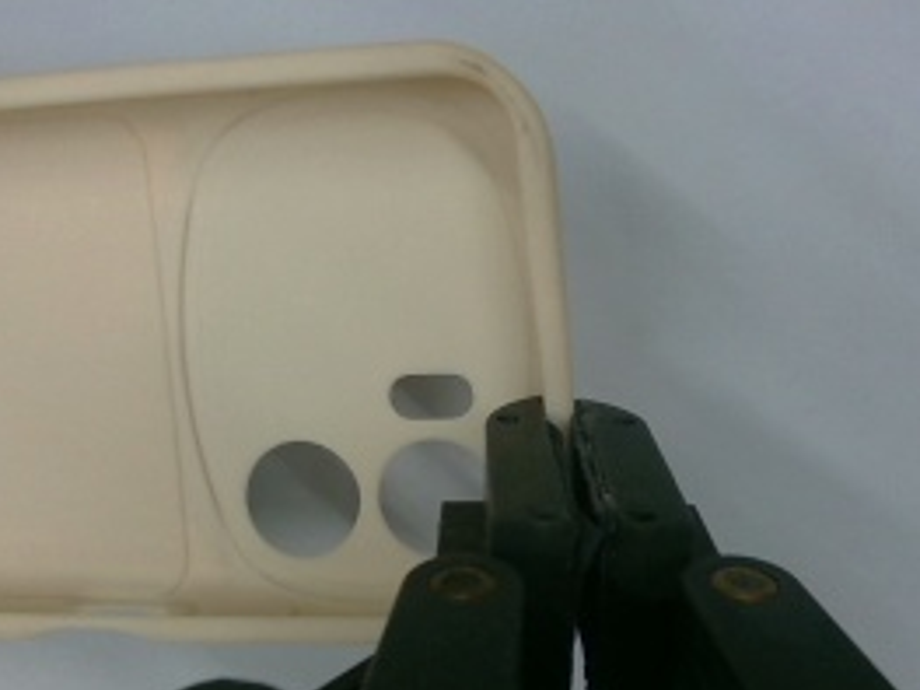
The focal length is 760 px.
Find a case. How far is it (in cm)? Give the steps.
Location: (159, 295)
Edges: (162, 68), (162, 635)
Size in pixels = 635 - 68 = 567 px
Physical size: about 6.8 cm
Depth = focal length * physical size / size in pixels = 760 * 6.8 / 567 = 9.1 cm
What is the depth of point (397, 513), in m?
0.10
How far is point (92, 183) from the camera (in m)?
0.09
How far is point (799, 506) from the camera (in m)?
0.14
